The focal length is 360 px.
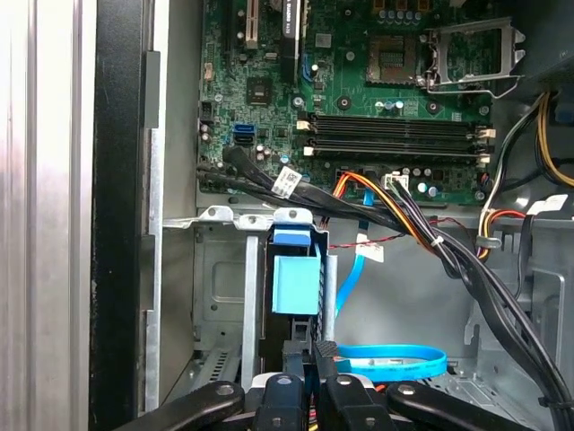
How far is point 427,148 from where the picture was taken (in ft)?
0.96

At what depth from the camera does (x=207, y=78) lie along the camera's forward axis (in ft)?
0.96

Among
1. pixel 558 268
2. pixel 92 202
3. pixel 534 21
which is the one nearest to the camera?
pixel 92 202

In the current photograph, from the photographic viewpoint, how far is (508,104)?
30.7cm

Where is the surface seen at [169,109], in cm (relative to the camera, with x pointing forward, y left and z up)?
(22.5, 7.3, 6.9)

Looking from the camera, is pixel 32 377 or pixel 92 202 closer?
pixel 92 202

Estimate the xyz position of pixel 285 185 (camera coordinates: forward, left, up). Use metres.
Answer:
(0.230, 0.000, 0.022)

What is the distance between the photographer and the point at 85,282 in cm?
32.0

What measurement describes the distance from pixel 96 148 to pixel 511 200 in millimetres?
323

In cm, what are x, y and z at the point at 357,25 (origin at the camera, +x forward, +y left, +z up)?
(29.5, -6.1, 16.2)

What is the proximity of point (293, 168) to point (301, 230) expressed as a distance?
14.7 cm

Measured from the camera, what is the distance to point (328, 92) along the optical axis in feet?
0.97

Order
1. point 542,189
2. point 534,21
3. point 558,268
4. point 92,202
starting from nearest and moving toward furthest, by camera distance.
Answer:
1. point 92,202
2. point 558,268
3. point 534,21
4. point 542,189

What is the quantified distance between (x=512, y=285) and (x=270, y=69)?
0.24 metres

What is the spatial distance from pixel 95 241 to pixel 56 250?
0.722 feet

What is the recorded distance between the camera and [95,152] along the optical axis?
141 millimetres

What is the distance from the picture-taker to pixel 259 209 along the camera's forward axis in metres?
0.31

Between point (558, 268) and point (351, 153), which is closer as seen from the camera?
point (558, 268)

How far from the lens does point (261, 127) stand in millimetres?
297

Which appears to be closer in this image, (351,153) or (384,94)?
(351,153)

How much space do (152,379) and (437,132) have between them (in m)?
0.27

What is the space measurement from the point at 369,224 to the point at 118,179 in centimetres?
17.7

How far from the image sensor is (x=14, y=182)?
0.32 m
